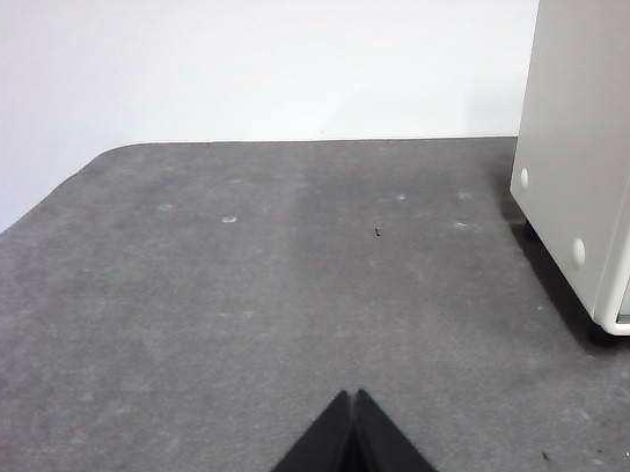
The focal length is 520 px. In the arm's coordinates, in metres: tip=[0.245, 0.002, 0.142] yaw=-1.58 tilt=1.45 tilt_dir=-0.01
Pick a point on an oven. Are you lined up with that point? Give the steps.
Oven: at (600, 149)
Where the gripper would land if lowered straight down: below the image
Gap right in the image ≈ 0.139 m
Gap up in the image ≈ 0.203 m
Image right, in the arm's axes = (cos(yaw), sin(yaw)) = (cos(-1.58), sin(-1.58)) = (-0.009, -1.000)
Image up, in the arm's axes = (-sin(yaw), cos(yaw)) = (1.000, -0.009)
Move = gap right × image right + gap up × image up = 0.139 × (-0.009, -1.000) + 0.203 × (1.000, -0.009) = (0.202, -0.141) m
Goal = tip + move = (0.245, 0.002) + (0.202, -0.141) = (0.447, -0.139) m
Length of the move = √(0.202² + (-0.141)²) = 0.246 m
Lined up (within 0.02 m)? 0.246 ≥ 0.02, so no
